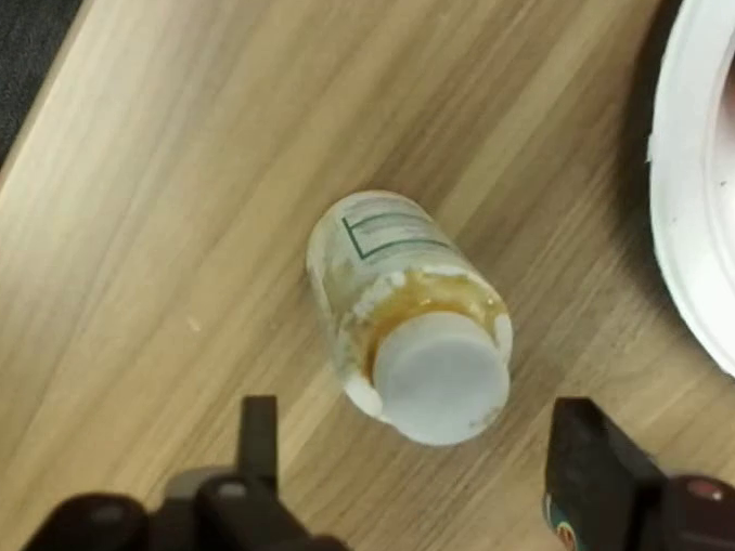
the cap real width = 0.03m
